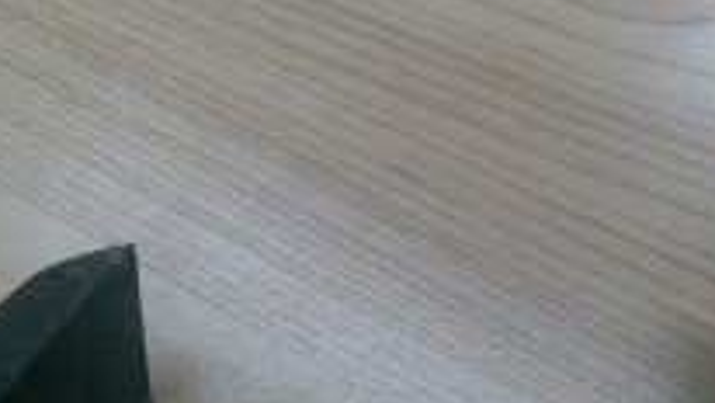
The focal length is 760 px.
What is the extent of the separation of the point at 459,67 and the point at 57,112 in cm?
6.8

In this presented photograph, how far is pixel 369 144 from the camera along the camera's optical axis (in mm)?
122

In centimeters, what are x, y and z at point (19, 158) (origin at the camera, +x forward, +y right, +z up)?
(12.3, -5.4, 0.7)

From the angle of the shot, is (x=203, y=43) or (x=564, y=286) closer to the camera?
(x=564, y=286)

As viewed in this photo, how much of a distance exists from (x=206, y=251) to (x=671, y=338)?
6.8 centimetres

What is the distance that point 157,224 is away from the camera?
0.116 meters

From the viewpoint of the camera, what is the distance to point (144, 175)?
0.121m

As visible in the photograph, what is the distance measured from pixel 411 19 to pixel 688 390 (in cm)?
7.8

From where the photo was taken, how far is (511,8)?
13.7cm

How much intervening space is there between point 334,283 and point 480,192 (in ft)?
0.088

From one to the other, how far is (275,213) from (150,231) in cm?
1.9

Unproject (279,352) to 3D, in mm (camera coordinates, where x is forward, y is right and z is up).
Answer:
(104, -11, -21)

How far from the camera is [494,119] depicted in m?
0.124

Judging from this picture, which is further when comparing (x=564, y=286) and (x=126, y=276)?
(x=564, y=286)

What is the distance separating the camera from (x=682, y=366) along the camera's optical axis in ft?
0.330

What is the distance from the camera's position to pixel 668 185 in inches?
4.58

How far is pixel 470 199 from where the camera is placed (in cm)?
11.6

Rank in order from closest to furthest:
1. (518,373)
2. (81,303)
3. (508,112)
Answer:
(81,303) < (518,373) < (508,112)

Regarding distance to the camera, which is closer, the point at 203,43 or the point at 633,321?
the point at 633,321

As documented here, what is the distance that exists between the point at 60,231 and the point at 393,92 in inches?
2.25

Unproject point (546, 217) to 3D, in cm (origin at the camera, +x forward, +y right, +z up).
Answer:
(11.4, 2.9, -0.2)

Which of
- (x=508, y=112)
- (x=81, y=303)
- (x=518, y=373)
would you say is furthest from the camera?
(x=508, y=112)

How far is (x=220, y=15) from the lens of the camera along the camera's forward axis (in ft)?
0.454
